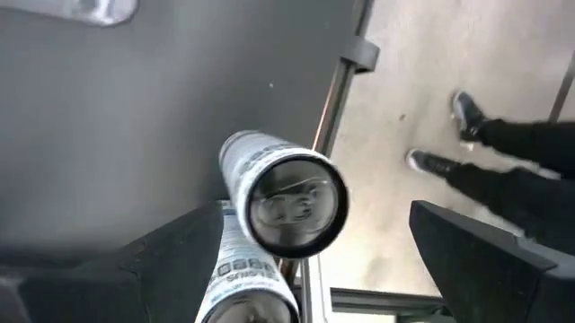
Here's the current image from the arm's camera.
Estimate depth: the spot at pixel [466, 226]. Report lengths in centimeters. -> I'd say 8.0 cm.
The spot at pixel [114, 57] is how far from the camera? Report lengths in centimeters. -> About 24.6 cm.
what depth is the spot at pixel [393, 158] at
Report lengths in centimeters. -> It's roughly 89.9 cm from the lens.
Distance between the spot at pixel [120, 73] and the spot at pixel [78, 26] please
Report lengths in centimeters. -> Approximately 4.5 cm.
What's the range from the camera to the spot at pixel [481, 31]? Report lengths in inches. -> Around 35.1 in.
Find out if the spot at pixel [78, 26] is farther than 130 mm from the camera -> yes
